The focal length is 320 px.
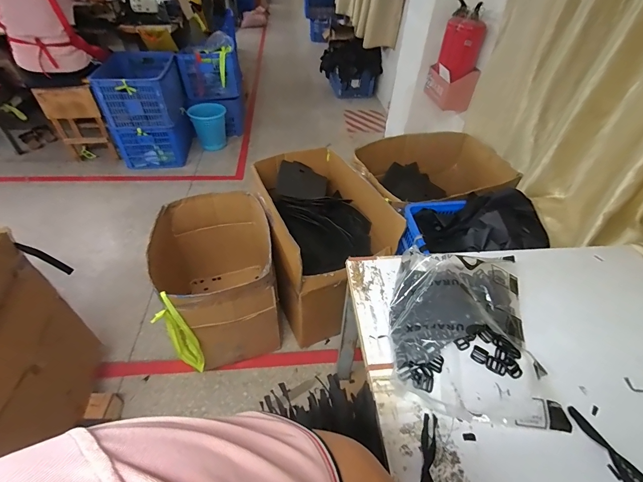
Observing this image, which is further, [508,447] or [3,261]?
[3,261]

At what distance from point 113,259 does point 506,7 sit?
2.132 m

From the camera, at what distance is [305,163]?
1428 millimetres

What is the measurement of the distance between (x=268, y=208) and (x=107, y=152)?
67.75 inches

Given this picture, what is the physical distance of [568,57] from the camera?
103.6cm

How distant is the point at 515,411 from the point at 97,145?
8.670 feet

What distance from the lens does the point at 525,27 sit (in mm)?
1313

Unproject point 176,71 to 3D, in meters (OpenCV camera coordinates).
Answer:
(-0.981, -1.145, 2.152)

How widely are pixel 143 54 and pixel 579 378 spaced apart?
114.54 inches

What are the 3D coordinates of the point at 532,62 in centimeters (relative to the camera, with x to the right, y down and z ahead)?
(82.2, -69.6, 123.8)

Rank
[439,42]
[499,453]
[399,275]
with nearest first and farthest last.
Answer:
[499,453] → [399,275] → [439,42]

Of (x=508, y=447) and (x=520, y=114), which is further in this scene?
(x=520, y=114)

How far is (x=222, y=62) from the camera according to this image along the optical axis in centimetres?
218.2

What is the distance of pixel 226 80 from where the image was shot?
88.49 inches

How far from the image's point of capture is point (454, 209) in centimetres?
115.8

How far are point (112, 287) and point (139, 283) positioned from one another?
0.116 metres

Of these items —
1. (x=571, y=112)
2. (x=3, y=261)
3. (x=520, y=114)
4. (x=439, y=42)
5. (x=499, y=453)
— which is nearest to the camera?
(x=499, y=453)

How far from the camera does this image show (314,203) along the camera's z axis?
4.507 ft

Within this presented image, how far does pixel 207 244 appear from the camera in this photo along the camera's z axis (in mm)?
1424

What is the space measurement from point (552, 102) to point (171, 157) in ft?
6.978

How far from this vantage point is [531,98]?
4.003 ft

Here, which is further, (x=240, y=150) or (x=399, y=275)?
(x=240, y=150)

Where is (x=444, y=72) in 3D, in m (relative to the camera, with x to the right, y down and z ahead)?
(0.648, -0.888, 1.671)
